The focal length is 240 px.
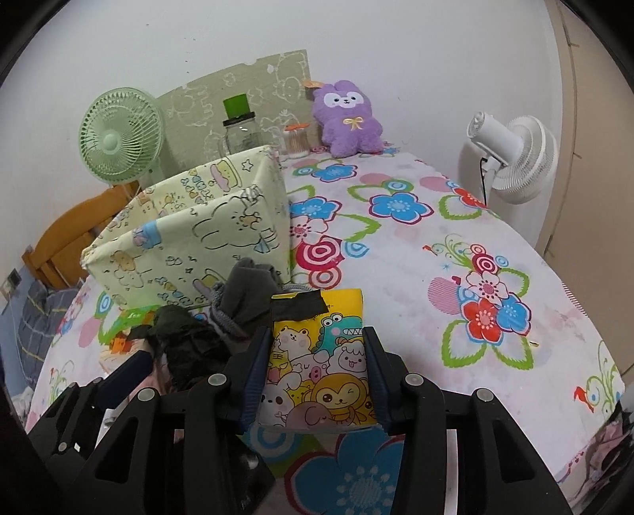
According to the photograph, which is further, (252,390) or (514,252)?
(514,252)

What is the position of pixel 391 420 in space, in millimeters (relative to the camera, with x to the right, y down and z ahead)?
(24, 46, 63)

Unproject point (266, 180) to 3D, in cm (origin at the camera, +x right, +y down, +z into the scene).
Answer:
(-3.8, -7.1, 17.9)

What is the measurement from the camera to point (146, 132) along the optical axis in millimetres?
329

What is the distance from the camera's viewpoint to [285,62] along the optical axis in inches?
17.21

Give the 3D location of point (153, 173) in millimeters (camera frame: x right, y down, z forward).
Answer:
(-387, -235, 455)

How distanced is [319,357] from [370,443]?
6.6 cm

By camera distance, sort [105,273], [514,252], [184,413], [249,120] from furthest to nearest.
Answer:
[249,120] > [514,252] > [105,273] > [184,413]

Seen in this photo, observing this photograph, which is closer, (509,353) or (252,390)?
(252,390)

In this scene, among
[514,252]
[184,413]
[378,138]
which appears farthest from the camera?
[378,138]

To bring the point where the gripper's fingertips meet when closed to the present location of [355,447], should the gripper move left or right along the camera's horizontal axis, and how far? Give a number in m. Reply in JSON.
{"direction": "right", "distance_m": 0.022}

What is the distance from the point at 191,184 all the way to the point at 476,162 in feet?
2.81

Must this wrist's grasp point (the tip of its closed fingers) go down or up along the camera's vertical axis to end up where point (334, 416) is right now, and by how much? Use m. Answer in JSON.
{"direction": "down", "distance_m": 0.021}

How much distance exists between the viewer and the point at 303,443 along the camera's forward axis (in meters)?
0.12

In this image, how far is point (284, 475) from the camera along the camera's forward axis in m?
0.10

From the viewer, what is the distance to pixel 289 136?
499mm

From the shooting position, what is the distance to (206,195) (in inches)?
11.14

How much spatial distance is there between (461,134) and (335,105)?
45.0 cm

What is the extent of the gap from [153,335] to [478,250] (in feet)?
1.04

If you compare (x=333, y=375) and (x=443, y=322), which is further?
(x=443, y=322)

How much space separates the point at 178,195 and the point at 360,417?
320 millimetres

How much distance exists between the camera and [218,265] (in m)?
0.18

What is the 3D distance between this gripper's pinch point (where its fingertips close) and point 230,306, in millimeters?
69

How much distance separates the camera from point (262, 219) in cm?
16.3

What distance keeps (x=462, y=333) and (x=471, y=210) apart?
18.9 centimetres

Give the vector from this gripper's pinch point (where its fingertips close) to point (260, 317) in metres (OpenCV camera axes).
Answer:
(-0.040, -0.004, 0.039)

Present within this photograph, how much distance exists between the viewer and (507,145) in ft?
1.41
